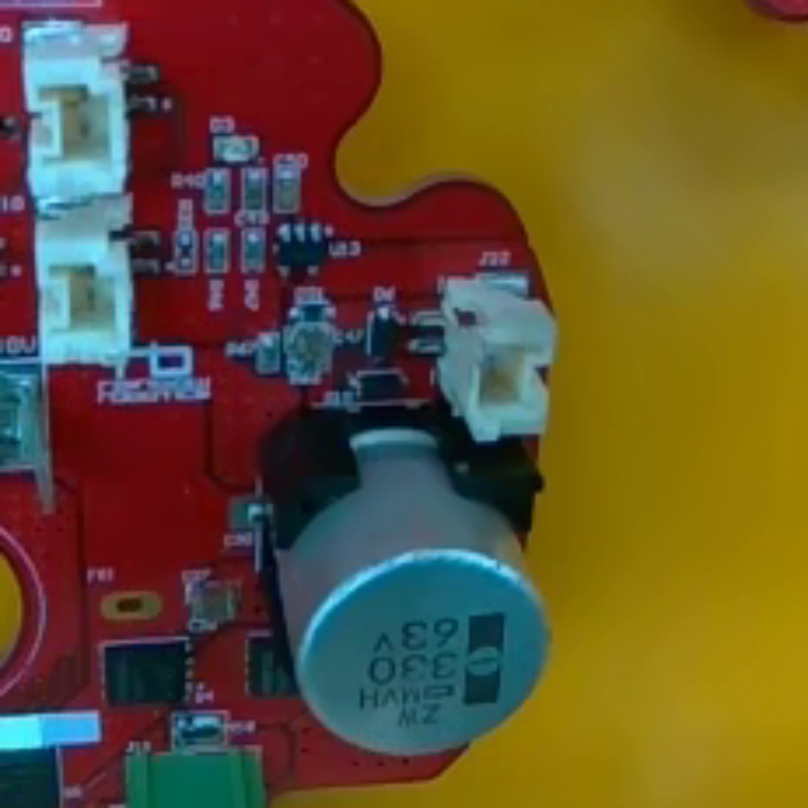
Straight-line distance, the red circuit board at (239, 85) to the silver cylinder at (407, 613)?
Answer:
~33 millimetres
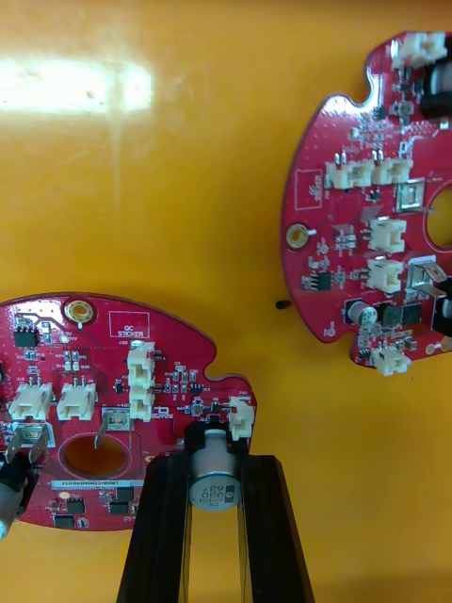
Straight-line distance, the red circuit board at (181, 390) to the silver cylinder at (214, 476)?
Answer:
~23 millimetres
